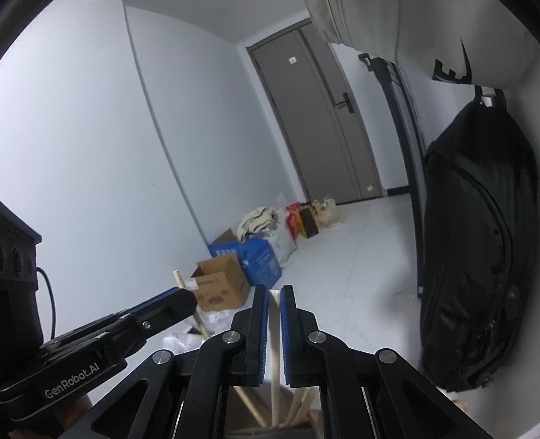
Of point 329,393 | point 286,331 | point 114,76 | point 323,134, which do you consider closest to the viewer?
point 329,393

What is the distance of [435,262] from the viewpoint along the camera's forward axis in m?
0.274

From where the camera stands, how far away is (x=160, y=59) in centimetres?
116.2

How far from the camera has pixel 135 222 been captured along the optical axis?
3.169 feet

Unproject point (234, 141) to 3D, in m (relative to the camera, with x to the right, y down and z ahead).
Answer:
(-0.290, -0.633, 1.747)

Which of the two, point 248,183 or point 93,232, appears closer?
point 93,232

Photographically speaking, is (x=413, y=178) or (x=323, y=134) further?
(x=323, y=134)

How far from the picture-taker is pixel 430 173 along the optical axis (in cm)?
27.1

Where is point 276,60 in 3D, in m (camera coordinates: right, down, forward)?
(0.062, -1.685, 1.976)

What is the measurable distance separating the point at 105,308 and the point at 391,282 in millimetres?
1347

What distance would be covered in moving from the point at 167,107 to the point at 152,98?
121 mm

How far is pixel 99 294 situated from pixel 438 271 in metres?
1.121

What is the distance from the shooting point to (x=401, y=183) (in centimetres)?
195.6

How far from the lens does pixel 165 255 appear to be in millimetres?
1075

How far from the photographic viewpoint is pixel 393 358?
0.192 ft

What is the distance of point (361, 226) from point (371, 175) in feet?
2.300

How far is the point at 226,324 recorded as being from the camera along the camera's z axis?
0.966 meters

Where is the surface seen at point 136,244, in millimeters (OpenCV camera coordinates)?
(-642, 110, 952)

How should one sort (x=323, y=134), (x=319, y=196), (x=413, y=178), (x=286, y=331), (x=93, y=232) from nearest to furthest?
(x=286, y=331) < (x=413, y=178) < (x=93, y=232) < (x=323, y=134) < (x=319, y=196)

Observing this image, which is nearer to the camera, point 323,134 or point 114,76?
point 114,76

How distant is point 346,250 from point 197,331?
1052mm

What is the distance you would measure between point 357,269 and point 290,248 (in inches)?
21.43

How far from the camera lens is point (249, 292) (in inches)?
46.07
